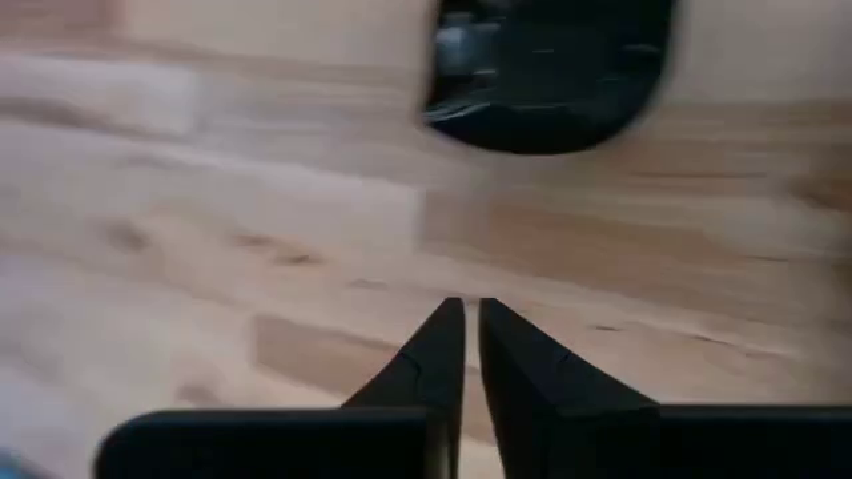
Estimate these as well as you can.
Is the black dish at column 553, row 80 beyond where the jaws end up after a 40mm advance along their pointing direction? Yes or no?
Yes

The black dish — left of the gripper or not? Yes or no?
No

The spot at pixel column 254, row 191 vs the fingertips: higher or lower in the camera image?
Higher

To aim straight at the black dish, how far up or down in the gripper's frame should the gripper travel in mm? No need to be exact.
55mm up

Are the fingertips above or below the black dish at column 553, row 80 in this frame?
Below

